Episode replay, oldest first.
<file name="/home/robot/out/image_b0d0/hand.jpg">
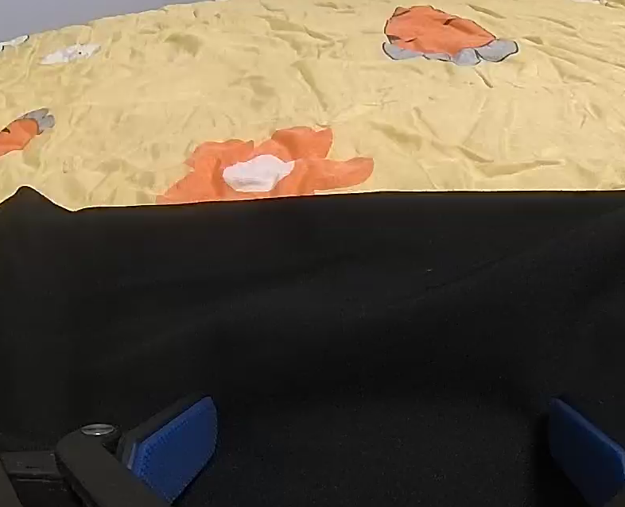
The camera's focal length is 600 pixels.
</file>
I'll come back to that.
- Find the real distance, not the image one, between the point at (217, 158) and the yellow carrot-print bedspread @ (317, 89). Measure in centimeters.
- 10.2 centimeters
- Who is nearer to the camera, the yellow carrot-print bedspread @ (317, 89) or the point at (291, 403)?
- The point at (291, 403)
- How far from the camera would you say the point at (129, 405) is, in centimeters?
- 14.8 centimeters
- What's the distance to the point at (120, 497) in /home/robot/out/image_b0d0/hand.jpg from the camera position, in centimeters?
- 7.8 centimeters
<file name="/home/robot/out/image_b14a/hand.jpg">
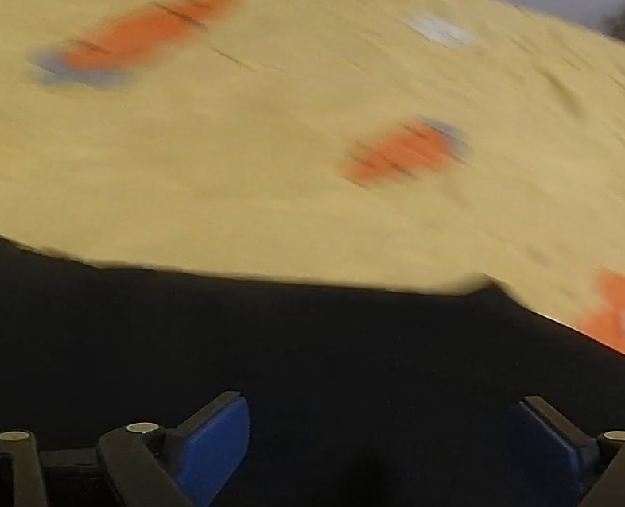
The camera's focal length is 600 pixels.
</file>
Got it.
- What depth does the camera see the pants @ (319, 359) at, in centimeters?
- 27.6 centimeters
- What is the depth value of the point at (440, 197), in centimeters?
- 37.3 centimeters
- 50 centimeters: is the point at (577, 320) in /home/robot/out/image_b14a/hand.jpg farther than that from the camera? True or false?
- False
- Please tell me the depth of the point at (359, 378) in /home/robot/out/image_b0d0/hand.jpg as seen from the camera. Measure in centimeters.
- 14.5 centimeters
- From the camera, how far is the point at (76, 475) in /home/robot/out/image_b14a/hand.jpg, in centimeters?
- 9.1 centimeters
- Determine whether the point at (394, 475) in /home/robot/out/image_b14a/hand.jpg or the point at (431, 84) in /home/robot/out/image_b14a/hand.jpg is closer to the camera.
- The point at (394, 475) in /home/robot/out/image_b14a/hand.jpg
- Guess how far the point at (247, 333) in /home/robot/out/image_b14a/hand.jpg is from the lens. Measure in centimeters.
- 28.3 centimeters
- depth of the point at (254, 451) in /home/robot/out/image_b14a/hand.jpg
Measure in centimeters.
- 23.9 centimeters
